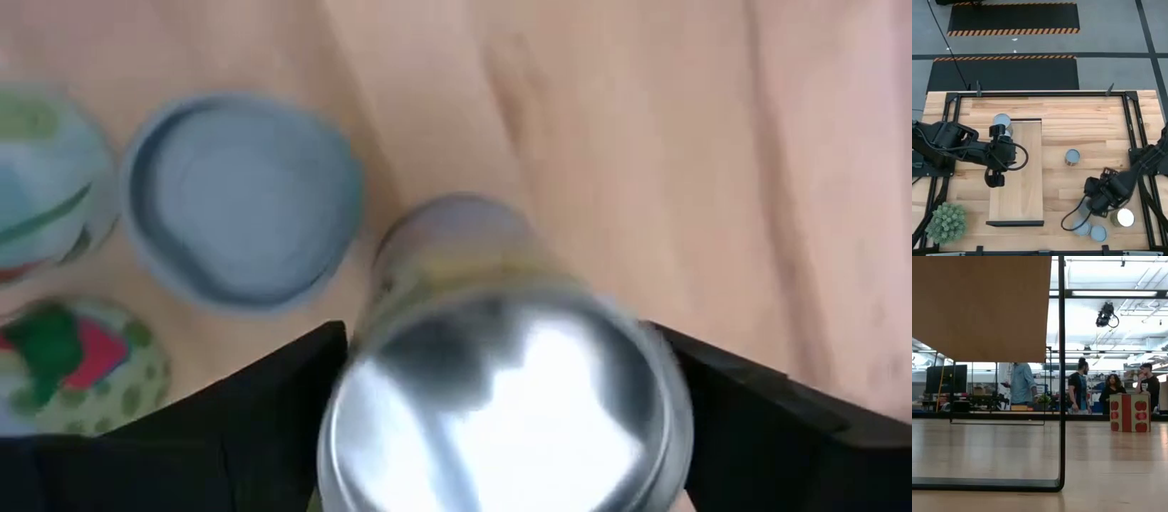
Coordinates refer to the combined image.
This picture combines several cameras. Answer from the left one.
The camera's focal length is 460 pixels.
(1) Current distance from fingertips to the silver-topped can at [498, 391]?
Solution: 3.0 centimeters.
